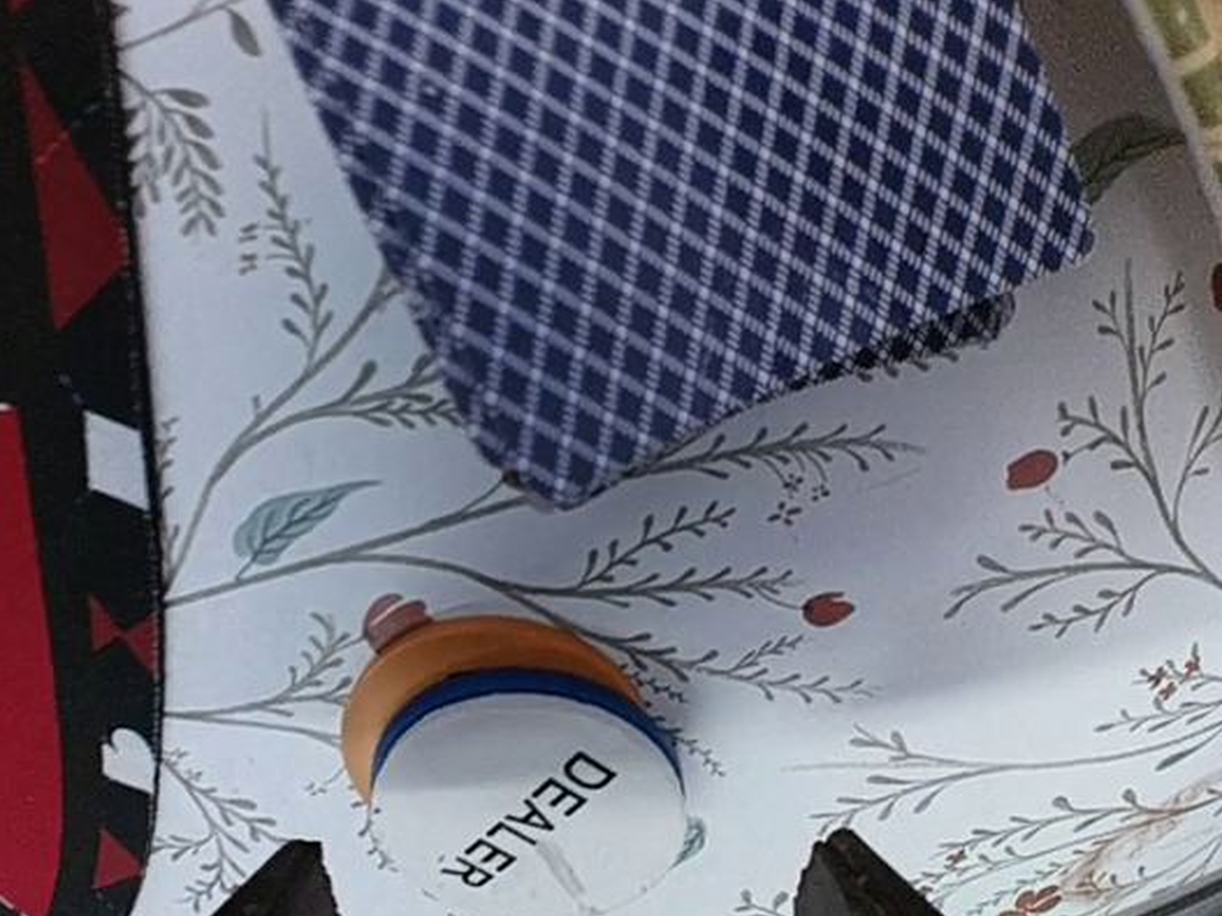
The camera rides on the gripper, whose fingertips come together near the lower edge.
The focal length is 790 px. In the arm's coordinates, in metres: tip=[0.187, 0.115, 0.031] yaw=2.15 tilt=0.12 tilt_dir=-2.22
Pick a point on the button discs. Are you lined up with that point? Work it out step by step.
Button discs: pixel (520, 789)
Going straight down, the gripper lands at: (571, 815)
Offset right in the picture ≈ -0.007 m
Offset up in the picture ≈ 0.006 m
Picture right, in the arm's axes = (cos(yaw), sin(yaw)) = (cos(2.15), sin(2.15)) = (-0.547, 0.837)
Picture up, in the arm's axes = (-sin(yaw), cos(yaw)) = (-0.837, -0.547)
Move = offset right × picture right + offset up × picture up = -0.007 × (-0.547, 0.837) + 0.006 × (-0.837, -0.547) = (-0.001, -0.009) m
New position = tip + move = (0.187, 0.115) + (-0.001, -0.009) = (0.186, 0.106) m
Distance to move = √((-0.001)² + (-0.009)²) = 0.009 m
Lined up (within 0.02 m)? 0.009 < 0.02, so yes
